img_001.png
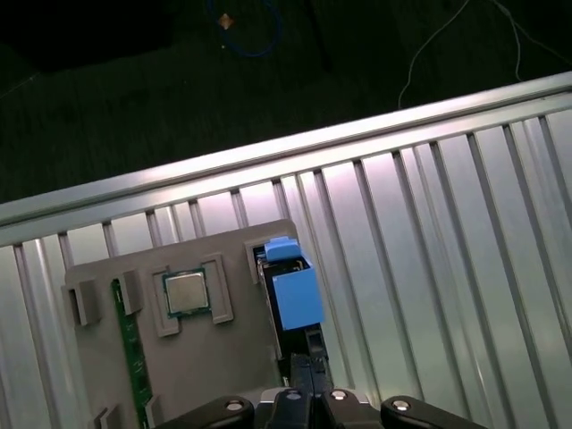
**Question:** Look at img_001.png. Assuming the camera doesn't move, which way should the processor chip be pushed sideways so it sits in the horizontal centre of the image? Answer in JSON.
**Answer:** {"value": "right"}

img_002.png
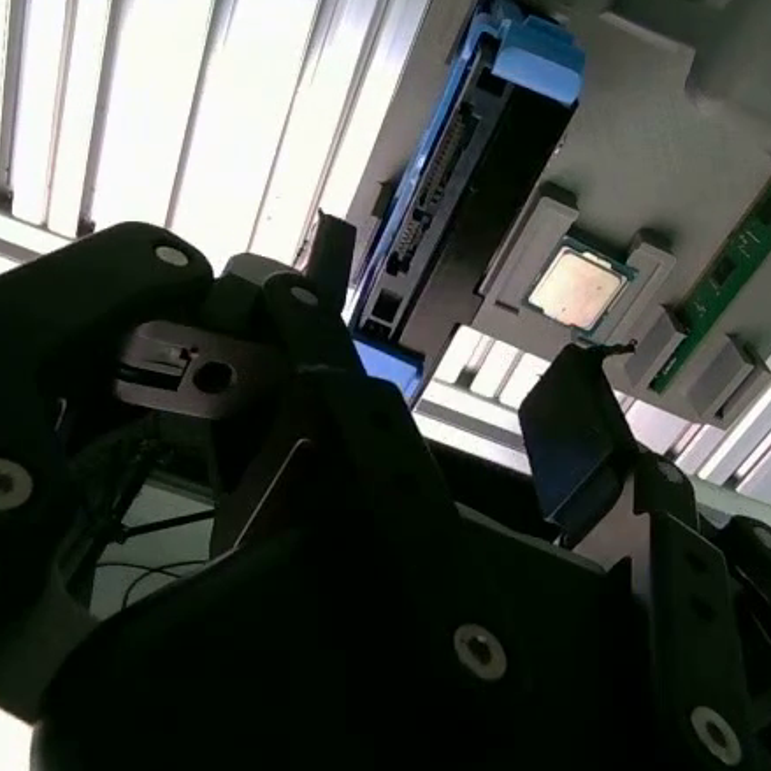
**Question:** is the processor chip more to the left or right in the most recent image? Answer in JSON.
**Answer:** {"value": "right"}

